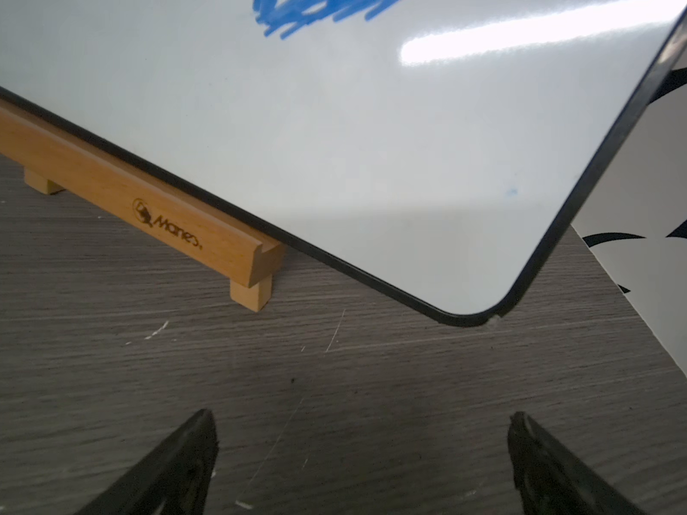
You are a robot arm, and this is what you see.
Q1. Q: Based on the wrist camera image, which vertical direction must the end effector shift to point directly at the wooden easel ledge at pixel (108, 179)?
A1. up

Q2. Looking down the gripper's axis, how far ahead of the tips is the wooden easel ledge at pixel (108, 179)? Report lengths in inches. Round it.
A2. 3

Q3. gripper has to go right for the wooden easel ledge at pixel (108, 179)? Answer yes or no.
A3. No.

